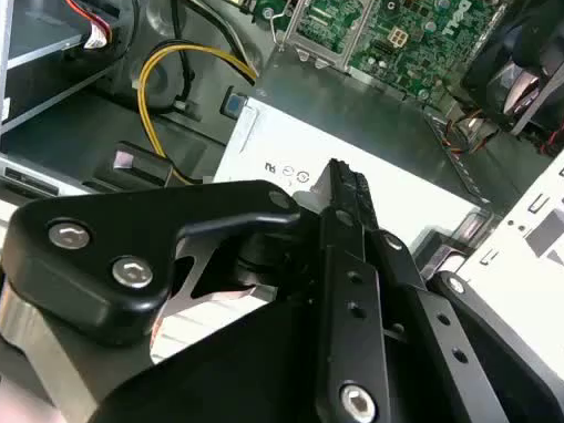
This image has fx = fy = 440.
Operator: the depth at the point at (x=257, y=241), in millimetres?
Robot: 110 mm.
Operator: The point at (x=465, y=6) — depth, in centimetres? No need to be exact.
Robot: 30 cm.
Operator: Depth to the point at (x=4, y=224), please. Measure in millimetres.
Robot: 243 mm.
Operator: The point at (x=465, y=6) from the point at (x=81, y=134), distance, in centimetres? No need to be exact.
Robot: 28 cm.
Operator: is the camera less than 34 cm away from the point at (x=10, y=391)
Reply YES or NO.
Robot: NO.
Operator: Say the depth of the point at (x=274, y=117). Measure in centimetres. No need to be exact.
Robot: 21 cm.
